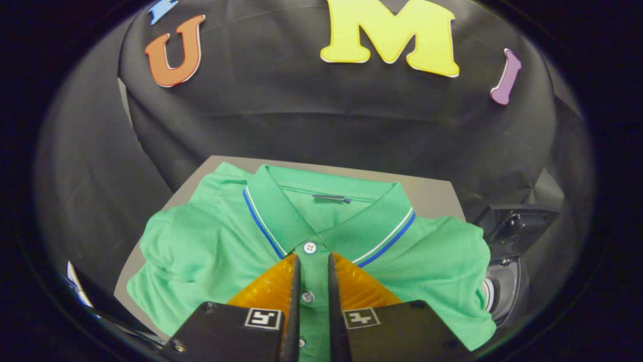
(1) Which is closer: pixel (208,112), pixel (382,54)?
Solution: pixel (382,54)
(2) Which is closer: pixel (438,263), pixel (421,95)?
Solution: pixel (438,263)
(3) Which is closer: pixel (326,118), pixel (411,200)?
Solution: pixel (411,200)
